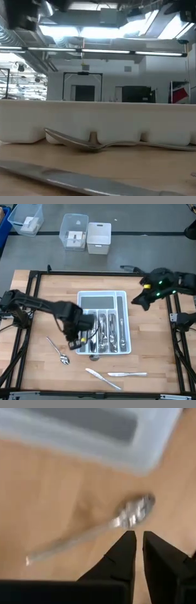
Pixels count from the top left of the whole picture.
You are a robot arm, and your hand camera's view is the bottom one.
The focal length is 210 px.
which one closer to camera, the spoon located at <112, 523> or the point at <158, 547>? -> The point at <158, 547>
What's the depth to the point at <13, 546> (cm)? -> 27.9 cm
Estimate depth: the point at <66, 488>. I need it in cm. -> 25.5 cm
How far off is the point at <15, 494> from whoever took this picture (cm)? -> 24.7 cm
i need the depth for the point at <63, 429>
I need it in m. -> 0.220 m
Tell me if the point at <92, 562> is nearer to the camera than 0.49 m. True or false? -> True
